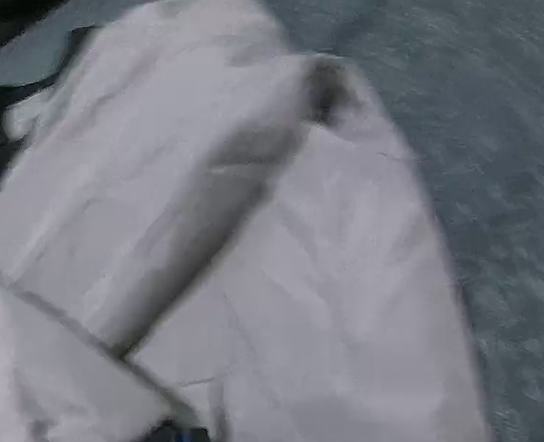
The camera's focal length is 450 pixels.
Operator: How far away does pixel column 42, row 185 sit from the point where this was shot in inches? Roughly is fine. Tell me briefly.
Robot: Close to 10 inches.
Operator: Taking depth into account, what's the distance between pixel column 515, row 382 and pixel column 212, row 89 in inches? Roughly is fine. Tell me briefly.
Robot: They're about 7 inches apart.
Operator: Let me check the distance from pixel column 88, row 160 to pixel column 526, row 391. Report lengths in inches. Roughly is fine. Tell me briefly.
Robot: Around 10 inches.
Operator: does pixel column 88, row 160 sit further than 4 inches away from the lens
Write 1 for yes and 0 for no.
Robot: 1
